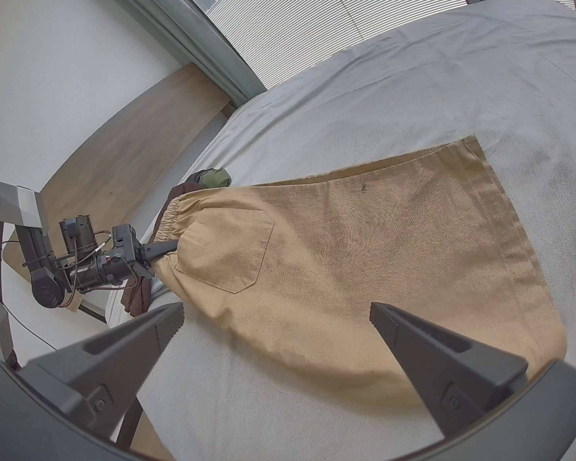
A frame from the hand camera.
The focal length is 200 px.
1. From the camera's point of view, is the spot at pixel x=367, y=345 or the spot at pixel x=243, y=228 farther away?
The spot at pixel x=243, y=228.
2. Determine the additional camera distance of the spot at pixel x=111, y=159 over the spot at pixel x=398, y=93. In inches, please.
Roughly 14.6 in.
3. Find which of the spot at pixel x=431, y=74 and the spot at pixel x=235, y=80 lies farther from the camera.
The spot at pixel x=235, y=80.
